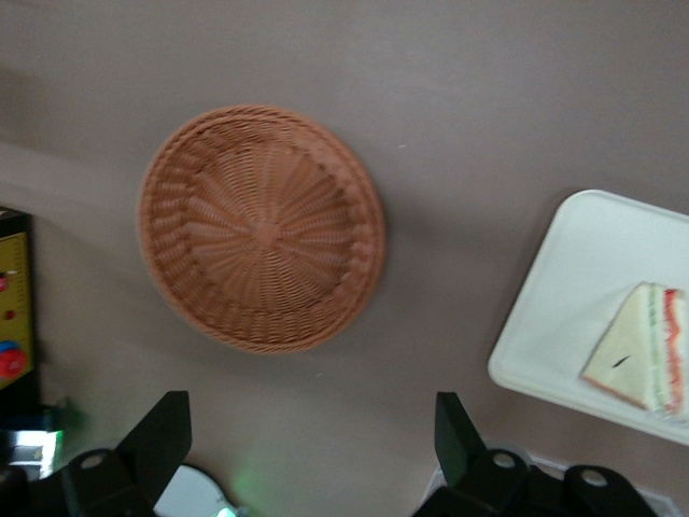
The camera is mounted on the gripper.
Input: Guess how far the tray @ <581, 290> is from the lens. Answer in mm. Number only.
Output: 494
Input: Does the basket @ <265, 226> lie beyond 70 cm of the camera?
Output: no
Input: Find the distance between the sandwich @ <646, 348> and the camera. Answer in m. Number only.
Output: 0.500
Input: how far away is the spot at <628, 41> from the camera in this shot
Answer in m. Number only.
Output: 0.412
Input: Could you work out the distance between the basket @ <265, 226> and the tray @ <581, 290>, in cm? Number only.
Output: 39.0
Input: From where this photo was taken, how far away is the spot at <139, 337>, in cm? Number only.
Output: 62.2
